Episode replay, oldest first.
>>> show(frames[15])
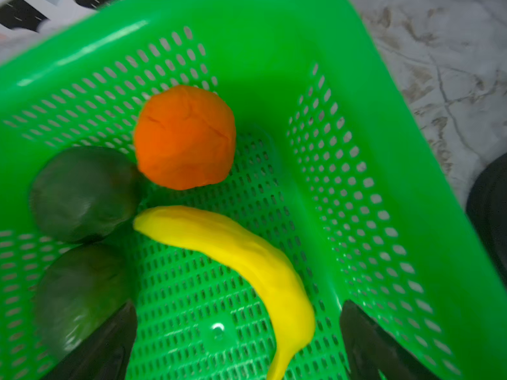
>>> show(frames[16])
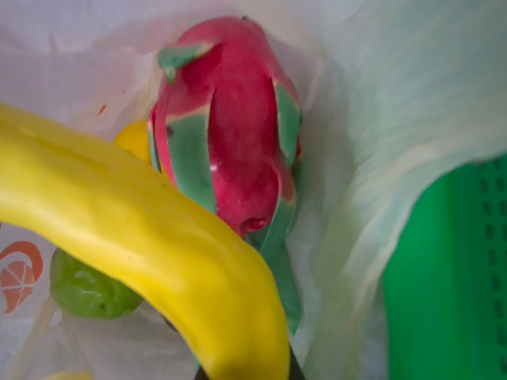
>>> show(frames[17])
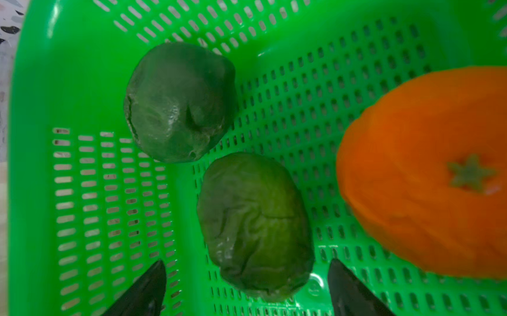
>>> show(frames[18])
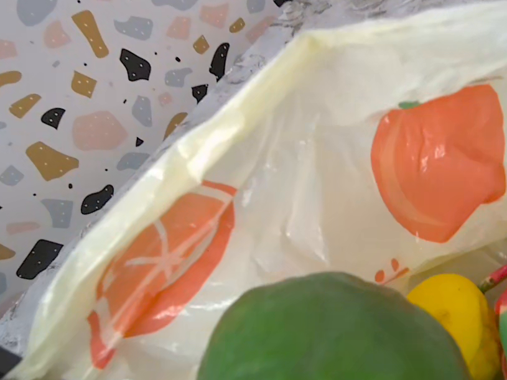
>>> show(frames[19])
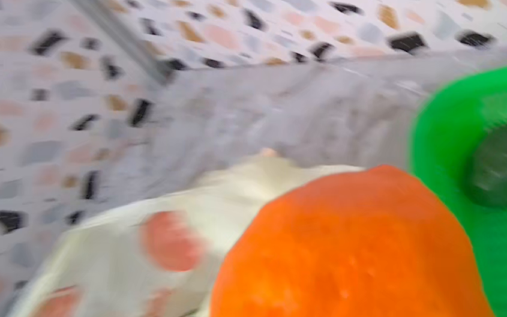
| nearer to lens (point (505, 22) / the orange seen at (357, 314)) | orange seen at (357, 314) |
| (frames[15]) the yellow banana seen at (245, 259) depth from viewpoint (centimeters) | 14.1 |
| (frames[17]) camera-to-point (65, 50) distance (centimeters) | 11.3 |
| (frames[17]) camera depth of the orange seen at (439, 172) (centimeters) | 6.2 |
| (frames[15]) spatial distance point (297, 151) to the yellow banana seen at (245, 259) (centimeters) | 8.0 |
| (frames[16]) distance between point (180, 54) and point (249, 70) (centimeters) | 3.2 |
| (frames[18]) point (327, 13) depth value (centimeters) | 54.6 |
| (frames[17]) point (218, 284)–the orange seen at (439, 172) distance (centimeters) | 15.5 |
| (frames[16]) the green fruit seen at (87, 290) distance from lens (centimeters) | 17.7 |
